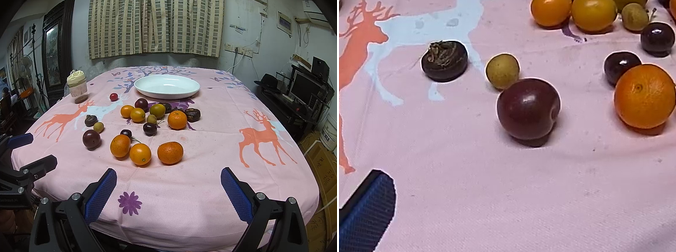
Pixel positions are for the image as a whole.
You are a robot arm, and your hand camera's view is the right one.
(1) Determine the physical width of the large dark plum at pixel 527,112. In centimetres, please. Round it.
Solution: Approximately 4 cm.
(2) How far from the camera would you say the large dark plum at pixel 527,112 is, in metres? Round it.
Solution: Approximately 0.22 m.
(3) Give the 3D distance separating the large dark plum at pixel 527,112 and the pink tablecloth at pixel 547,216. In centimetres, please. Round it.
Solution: Approximately 7 cm.
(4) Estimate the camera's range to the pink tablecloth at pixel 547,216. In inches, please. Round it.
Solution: Approximately 7 in.
